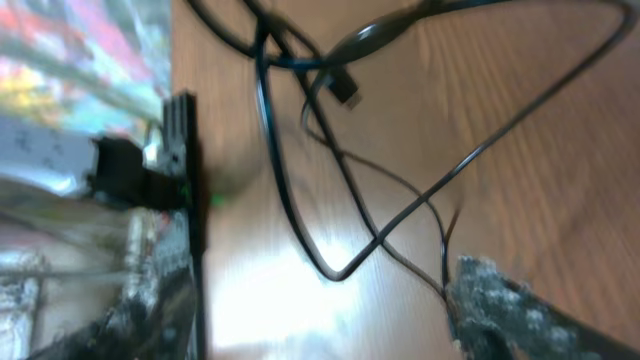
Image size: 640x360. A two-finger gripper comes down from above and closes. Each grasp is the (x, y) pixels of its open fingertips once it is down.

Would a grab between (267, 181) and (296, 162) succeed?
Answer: Yes

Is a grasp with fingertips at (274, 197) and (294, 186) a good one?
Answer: Yes

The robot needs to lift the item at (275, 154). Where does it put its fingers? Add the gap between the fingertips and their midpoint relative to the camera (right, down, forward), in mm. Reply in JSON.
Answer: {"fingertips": [[274, 200], [296, 189]], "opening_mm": 36, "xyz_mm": [-44, 23, 449]}

